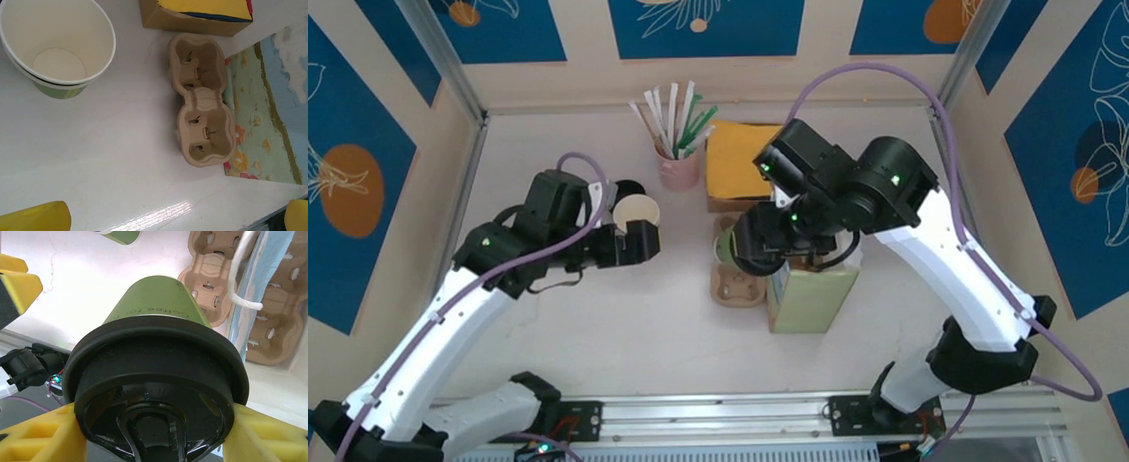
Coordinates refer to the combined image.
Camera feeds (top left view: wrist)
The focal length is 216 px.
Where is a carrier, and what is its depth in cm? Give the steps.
Pixel: (203, 98)
Opposite edges: (195, 34), (210, 165)
Span in the image = √((210 - 195)² + (165 - 34)²) = 132 px
Physical span ≈ 21.0 cm
Depth = focal length × physical span / span in the image = 216 × 21.0 / 132 = 34.4 cm
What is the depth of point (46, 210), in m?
0.081
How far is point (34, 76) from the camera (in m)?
0.178
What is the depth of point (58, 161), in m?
0.282
